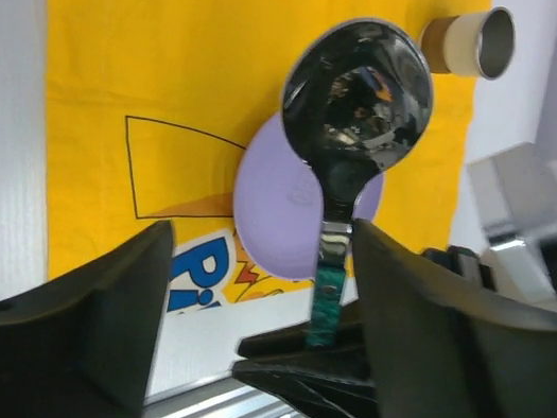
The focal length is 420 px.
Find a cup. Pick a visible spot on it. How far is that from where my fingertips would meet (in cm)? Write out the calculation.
Where the fingertips would meet: at (259, 229), depth ≈ 14.9 cm
Cup: at (467, 45), depth ≈ 45.0 cm
Ahead = object depth - fingertip depth = 45.0 - 14.9 = 30.1 cm
Right of the fingertips ≈ 23.0 cm
Down from the fingertips ≈ -16.2 cm
Straight-line distance = sqrt(ahead^2 + right^2 + down^2) = sqrt(30.1^2 + 23.0^2 + (-16.2)^2) = 41.2 cm
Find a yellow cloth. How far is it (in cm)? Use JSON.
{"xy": [181, 20], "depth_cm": 34.7}
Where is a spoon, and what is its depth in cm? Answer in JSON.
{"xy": [359, 94], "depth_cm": 17.5}
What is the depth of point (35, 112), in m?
0.307
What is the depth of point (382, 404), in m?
0.108
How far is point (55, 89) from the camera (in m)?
0.309
